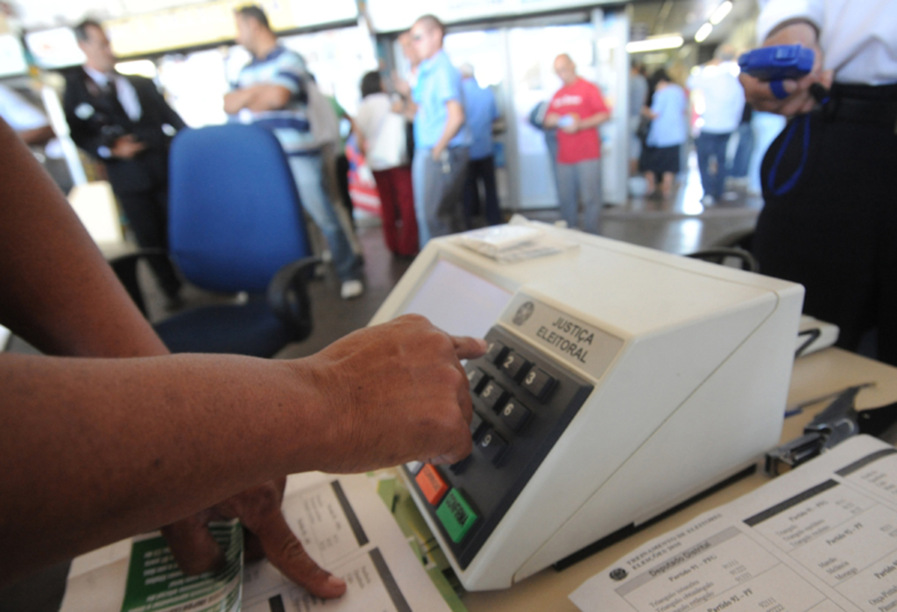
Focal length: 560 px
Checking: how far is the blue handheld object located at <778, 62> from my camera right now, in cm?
About 92.6 cm
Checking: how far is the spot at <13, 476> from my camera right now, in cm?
About 43.7 cm
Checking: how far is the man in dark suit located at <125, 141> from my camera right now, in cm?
About 273.7 cm
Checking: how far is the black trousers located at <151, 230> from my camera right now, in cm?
About 295.9 cm
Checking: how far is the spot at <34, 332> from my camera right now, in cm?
About 75.3 cm
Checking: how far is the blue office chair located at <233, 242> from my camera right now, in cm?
About 170.7 cm
